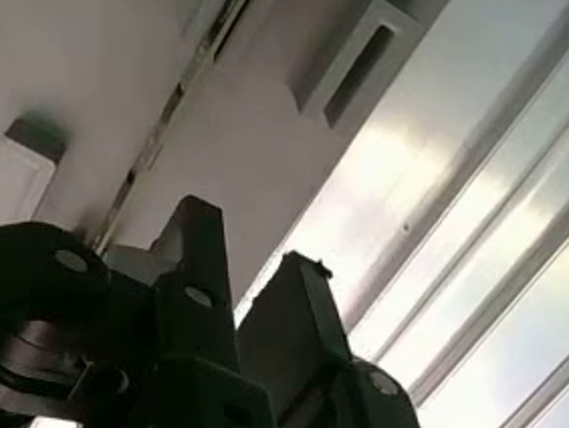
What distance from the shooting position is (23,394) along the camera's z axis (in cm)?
10.4

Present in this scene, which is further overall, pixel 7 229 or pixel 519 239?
pixel 519 239

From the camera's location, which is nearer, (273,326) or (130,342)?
(130,342)

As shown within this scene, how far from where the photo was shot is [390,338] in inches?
11.14

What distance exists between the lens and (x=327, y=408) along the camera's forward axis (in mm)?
122

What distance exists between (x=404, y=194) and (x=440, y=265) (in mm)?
29

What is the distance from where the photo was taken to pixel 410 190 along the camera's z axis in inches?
10.22

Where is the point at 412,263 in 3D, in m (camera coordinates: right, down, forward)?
(0.042, 0.017, 0.271)

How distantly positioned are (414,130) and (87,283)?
0.156m

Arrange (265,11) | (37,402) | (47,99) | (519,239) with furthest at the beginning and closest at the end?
(519,239)
(47,99)
(265,11)
(37,402)

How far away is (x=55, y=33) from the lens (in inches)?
8.84

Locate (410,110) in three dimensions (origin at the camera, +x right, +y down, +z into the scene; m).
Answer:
(0.037, -0.030, 0.248)

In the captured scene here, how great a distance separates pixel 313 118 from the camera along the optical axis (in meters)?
0.241

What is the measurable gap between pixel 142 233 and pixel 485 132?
0.357 ft

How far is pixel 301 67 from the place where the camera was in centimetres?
23.4

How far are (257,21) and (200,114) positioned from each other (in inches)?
1.54

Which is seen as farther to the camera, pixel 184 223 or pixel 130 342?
pixel 184 223

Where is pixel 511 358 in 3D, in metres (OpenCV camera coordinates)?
(0.079, 0.051, 0.289)

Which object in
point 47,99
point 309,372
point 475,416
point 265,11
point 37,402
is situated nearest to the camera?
point 37,402

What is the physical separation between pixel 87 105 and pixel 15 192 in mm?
34

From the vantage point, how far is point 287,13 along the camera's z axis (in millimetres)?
228

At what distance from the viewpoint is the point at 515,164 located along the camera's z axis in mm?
258

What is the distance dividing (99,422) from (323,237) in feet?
0.526
